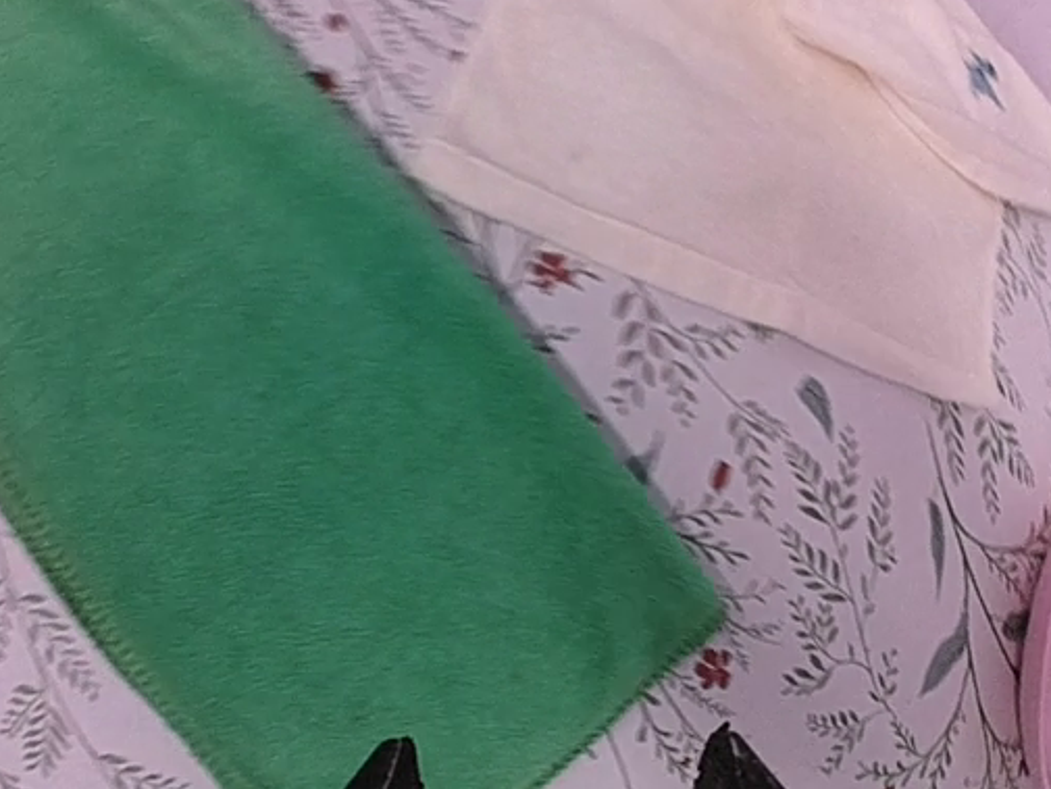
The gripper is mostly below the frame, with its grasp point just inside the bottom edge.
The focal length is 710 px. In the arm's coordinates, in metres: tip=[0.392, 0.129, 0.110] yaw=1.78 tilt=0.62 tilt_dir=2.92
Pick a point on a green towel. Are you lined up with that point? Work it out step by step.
Green towel: at (294, 471)
Spot straight below the gripper: (453, 637)
Error right in the image ≈ -0.044 m
Error up in the image ≈ 0.047 m
Image right, in the arm's axes = (cos(yaw), sin(yaw)) = (cos(1.78), sin(1.78)) = (-0.208, 0.978)
Image up, in the arm's axes = (-sin(yaw), cos(yaw)) = (-0.978, -0.208)
Move = error right × image right + error up × image up = -0.044 × (-0.208, 0.978) + 0.047 × (-0.978, -0.208) = (-0.037, -0.053) m
New position = tip + move = (0.392, 0.129) + (-0.037, -0.053) = (0.355, 0.076) m
Length of the move = √((-0.037)² + (-0.053)²) = 0.065 m
Lined up (within 0.02 m)? 0.065 ≥ 0.02, so no
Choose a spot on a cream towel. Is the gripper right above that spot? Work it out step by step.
Cream towel: at (637, 113)
Spot straight below the gripper: (453, 637)
Error right in the image ≈ 0.063 m
Error up in the image ≈ 0.168 m
Image right, in the arm's axes = (cos(yaw), sin(yaw)) = (cos(1.78), sin(1.78)) = (-0.208, 0.978)
Image up, in the arm's axes = (-sin(yaw), cos(yaw)) = (-0.978, -0.208)
Move = error right × image right + error up × image up = 0.063 × (-0.208, 0.978) + 0.168 × (-0.978, -0.208) = (-0.177, 0.027) m
New position = tip + move = (0.392, 0.129) + (-0.177, 0.027) = (0.215, 0.156) m
Length of the move = √((-0.177)² + 0.027²) = 0.179 m
Lined up (within 0.02 m)? 0.179 ≥ 0.02, so no
